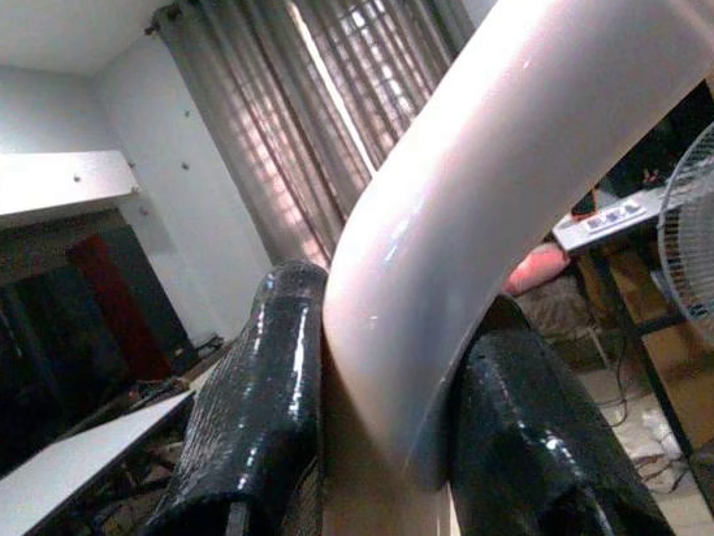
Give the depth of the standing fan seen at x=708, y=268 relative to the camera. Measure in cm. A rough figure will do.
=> Around 75 centimetres.
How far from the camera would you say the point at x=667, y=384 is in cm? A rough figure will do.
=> 114 centimetres or so.
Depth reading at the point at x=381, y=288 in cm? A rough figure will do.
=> Close to 7 centimetres.
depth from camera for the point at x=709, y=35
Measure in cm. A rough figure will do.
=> Estimated at 6 centimetres.
